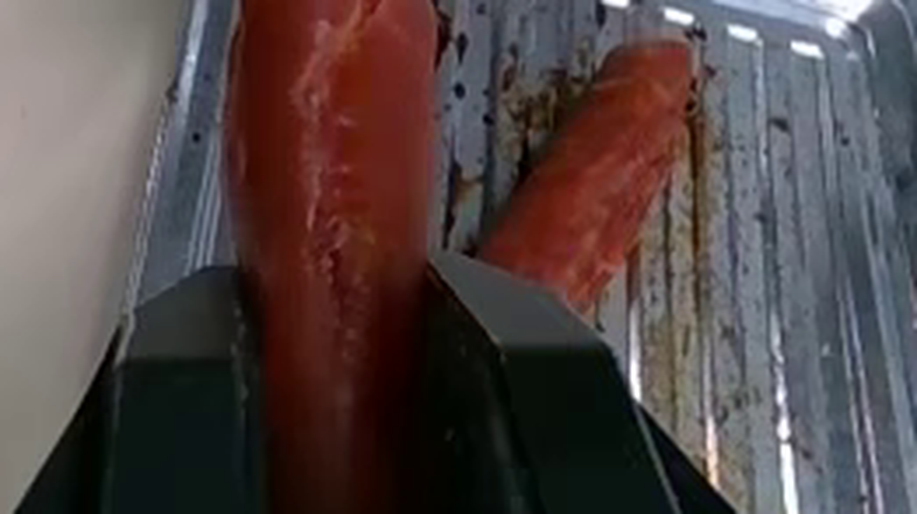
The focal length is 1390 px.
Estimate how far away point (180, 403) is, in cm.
7.3
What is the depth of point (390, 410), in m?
0.087
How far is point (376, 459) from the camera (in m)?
0.085
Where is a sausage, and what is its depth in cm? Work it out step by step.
Pixel: (572, 222)
Edge pixels: (557, 135), (656, 196)
Size in the image = √((656 − 557)² + (196 − 135)²) = 116 px
Actual size ≈ 1.7 cm
Distance = focal length × actual size / size in the image = 1390 × 1.7 / 116 = 20.4 cm
